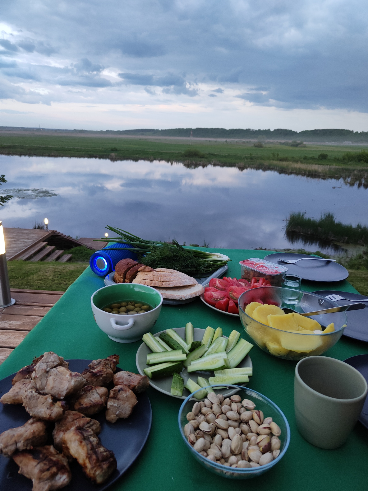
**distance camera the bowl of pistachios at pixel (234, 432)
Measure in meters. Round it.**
0.45 meters.

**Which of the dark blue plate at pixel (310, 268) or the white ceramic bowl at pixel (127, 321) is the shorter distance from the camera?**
The white ceramic bowl.

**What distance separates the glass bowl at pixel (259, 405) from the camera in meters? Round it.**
0.49 meters.

